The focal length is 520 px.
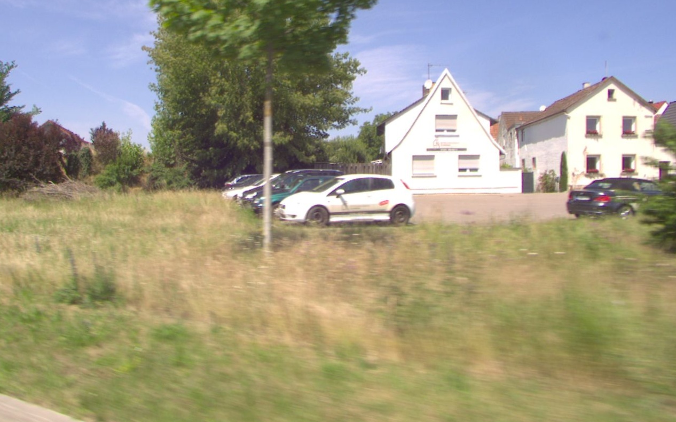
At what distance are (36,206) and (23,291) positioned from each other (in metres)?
14.1

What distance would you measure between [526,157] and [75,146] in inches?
1531

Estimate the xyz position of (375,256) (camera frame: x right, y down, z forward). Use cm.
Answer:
(42, 50, 616)

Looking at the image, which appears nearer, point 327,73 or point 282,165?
point 327,73

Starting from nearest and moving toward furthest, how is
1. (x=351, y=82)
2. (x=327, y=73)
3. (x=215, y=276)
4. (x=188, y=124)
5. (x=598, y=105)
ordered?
(x=215, y=276)
(x=327, y=73)
(x=188, y=124)
(x=351, y=82)
(x=598, y=105)

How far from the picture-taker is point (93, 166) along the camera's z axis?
106ft

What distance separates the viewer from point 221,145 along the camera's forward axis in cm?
3285

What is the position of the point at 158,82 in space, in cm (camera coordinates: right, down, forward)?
(-1076, -740, 3017)

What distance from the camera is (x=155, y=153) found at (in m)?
34.5

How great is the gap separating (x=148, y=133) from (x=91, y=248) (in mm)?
30646

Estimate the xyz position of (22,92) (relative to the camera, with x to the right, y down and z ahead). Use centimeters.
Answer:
(-2203, -799, 3388)

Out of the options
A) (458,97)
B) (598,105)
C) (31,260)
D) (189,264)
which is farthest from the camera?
(598,105)

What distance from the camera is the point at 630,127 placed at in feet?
148

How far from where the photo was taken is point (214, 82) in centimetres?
2714

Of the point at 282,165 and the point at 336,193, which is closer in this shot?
the point at 336,193

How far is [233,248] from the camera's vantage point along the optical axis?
7.40 meters

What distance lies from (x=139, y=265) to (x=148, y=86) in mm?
26453

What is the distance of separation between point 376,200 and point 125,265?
32.8 feet

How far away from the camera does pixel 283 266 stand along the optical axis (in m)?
6.03

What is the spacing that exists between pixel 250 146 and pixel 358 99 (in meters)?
7.89

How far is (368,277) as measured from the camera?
5.79 meters

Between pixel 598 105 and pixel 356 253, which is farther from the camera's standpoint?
pixel 598 105

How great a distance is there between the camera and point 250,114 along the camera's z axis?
90.7 feet
